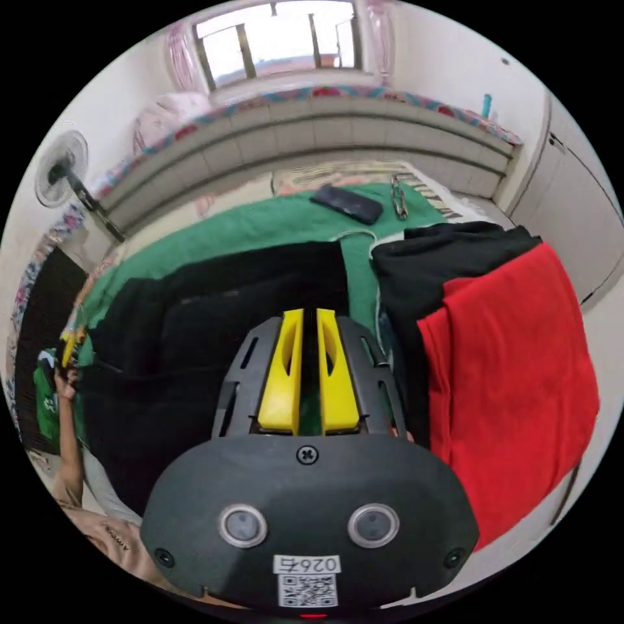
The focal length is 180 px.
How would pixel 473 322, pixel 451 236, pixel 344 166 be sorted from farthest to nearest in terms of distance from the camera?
pixel 344 166
pixel 451 236
pixel 473 322

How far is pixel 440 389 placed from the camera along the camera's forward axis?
135mm

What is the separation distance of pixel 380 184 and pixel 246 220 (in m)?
0.440

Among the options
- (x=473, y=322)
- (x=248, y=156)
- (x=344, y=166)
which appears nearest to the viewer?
(x=473, y=322)

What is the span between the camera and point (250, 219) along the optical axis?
0.459 m

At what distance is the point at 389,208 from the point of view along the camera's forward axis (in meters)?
0.433

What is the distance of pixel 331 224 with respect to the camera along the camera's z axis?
423 millimetres

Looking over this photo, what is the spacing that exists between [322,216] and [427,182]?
47.7 centimetres

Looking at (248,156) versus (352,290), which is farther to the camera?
(248,156)

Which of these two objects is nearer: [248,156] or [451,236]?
[451,236]

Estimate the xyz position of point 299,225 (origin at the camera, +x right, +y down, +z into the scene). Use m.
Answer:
(-0.038, -0.226, 0.429)

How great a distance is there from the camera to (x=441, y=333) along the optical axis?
136 mm

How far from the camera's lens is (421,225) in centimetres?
39.8

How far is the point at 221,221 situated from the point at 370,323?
0.519 meters

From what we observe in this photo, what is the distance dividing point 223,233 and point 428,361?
0.550m

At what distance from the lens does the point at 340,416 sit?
0.061 m

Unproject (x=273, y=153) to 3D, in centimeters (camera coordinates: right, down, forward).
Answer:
(-26.6, -105.7, 89.6)

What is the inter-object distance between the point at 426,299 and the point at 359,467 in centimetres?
17.0

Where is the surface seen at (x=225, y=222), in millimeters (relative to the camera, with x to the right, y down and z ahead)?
(-271, -281, 474)

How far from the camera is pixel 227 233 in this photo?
0.448 meters

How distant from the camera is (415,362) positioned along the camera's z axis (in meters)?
0.166

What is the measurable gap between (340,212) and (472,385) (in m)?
0.466

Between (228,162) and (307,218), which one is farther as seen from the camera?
(228,162)
